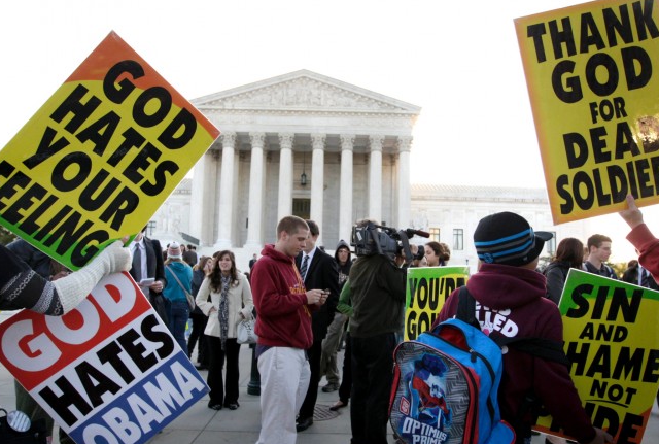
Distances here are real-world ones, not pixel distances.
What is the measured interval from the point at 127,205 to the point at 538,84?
2509 mm

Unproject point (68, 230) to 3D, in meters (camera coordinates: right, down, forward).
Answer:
(-1.43, 0.05, 2.81)

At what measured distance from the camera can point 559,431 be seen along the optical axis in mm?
2600

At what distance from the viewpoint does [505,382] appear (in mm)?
1984

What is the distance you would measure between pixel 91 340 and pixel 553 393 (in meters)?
2.41

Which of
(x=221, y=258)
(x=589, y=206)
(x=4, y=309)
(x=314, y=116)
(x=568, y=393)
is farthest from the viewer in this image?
(x=314, y=116)

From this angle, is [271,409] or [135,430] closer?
[135,430]

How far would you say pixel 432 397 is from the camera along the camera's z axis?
1866 mm

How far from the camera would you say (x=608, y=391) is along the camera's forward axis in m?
2.78

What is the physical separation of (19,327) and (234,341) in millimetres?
3848

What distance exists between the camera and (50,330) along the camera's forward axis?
2.81 meters

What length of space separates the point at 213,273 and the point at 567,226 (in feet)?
148

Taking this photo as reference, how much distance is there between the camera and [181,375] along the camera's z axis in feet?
9.60

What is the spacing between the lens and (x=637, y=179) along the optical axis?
9.26 feet

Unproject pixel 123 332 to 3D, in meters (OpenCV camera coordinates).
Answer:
(-1.18, 0.63, 2.89)

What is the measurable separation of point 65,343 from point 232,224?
39.3 m

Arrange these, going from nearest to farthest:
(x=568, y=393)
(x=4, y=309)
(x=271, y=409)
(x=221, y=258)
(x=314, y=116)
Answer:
(x=568, y=393)
(x=4, y=309)
(x=271, y=409)
(x=221, y=258)
(x=314, y=116)

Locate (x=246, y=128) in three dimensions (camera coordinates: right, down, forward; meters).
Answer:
(-6.86, -7.76, 42.16)

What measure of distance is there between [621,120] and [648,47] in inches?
18.4

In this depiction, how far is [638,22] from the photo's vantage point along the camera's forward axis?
9.76 ft

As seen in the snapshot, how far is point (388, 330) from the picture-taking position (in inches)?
176

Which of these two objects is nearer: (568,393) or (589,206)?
(568,393)
